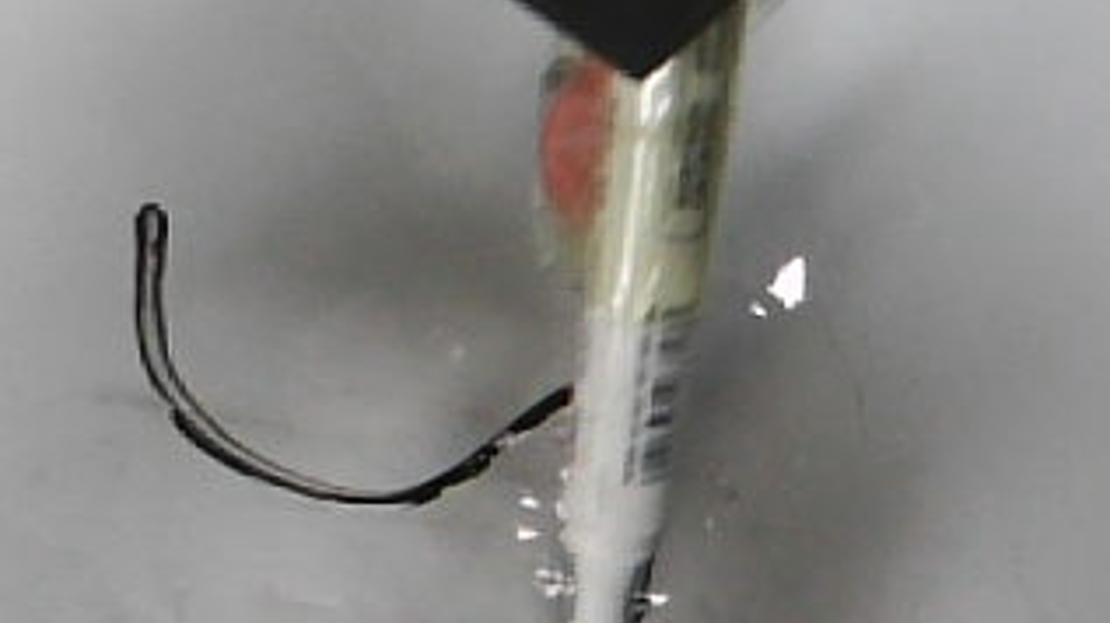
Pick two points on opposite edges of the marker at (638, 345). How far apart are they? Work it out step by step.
Real size: about 1.3 cm
Edge pixels: (582, 336), (686, 353)
Apparent size = sqrt((686 - 582)^2 + (353 - 336)^2) = 105 px
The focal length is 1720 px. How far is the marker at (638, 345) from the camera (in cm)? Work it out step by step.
Depth = focal length * real size / apparent size = 1720 * 1.3 / 105 = 21.3 cm
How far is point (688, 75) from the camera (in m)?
0.20
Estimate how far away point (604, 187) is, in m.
0.21
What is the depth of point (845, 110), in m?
0.32
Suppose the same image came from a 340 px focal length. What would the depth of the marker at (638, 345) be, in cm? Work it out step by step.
Depth = focal length * real size / apparent size = 340 * 1.3 / 105 = 4.2 cm
